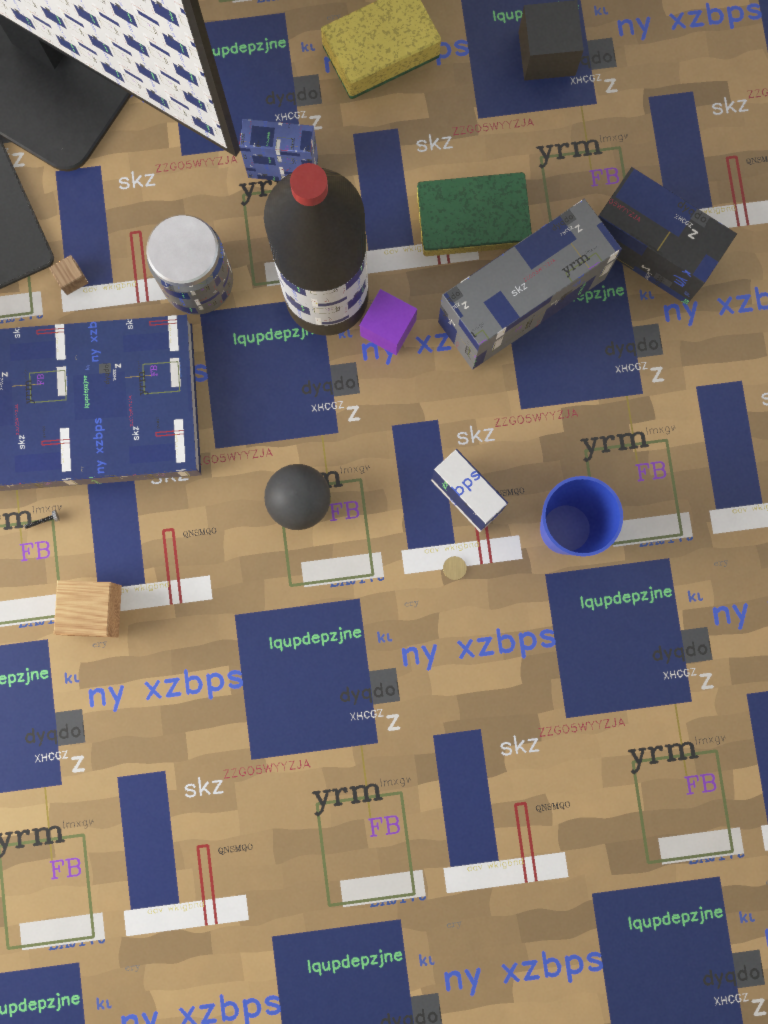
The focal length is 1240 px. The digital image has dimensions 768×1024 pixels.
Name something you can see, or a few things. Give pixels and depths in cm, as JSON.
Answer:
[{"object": "box", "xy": [664, 236], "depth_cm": 124.1}]

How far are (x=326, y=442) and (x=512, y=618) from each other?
10.40 inches

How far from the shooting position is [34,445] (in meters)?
1.258

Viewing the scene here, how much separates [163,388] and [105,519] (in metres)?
0.149

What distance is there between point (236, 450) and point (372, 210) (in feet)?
0.967

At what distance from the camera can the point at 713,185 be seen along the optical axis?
1.326m

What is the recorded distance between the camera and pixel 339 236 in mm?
1060

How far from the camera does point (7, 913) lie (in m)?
1.235

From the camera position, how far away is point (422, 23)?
1308mm

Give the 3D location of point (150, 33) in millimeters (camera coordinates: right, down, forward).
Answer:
(-195, -400, 1040)

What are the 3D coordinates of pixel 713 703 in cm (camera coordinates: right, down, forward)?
(33.4, 19.4, 125.9)

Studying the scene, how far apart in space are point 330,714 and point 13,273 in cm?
56.8

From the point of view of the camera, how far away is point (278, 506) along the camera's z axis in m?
1.225

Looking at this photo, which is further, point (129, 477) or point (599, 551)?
point (129, 477)

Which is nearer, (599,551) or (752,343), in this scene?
(599,551)

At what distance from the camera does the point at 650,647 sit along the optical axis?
1.266 m

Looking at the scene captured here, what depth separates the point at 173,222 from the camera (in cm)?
121.3

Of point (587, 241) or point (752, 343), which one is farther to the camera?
point (752, 343)
